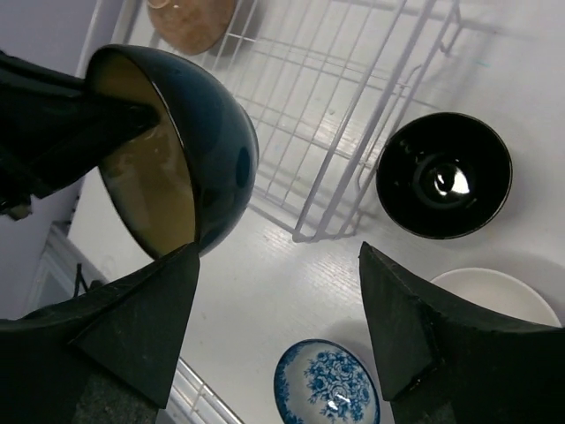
Relative to the camera, the held bowl at 199,150 sits at a depth of 0.151 m.
The distance separating the table at 278,256 and the held bowl at 199,150 is roughly 0.317 m.
The table at 278,256 is at a depth of 0.455 m.
Measured from the camera, the rack at 353,97 is 0.408 m away.
